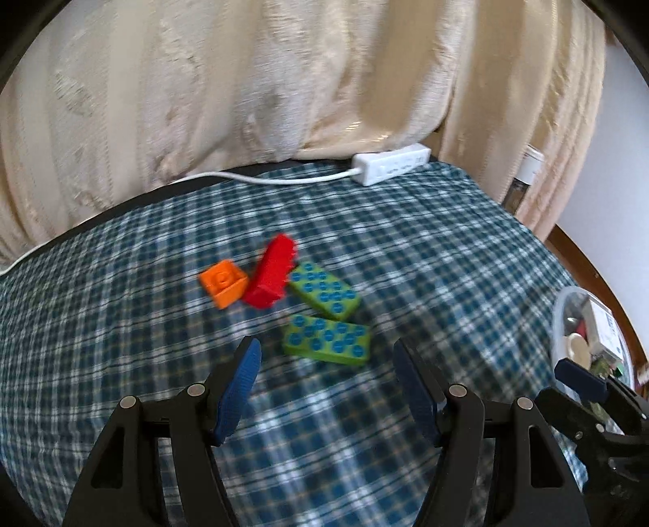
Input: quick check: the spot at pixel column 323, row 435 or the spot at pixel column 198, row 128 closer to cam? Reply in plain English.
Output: The spot at pixel column 323, row 435 is closest.
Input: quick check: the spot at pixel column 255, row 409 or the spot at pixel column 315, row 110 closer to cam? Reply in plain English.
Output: The spot at pixel column 255, row 409 is closest.
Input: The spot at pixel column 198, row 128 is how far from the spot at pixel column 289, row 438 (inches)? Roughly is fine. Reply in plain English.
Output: I get 15 in.
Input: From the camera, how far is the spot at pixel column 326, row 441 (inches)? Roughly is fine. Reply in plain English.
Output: I'd estimate 6 in.
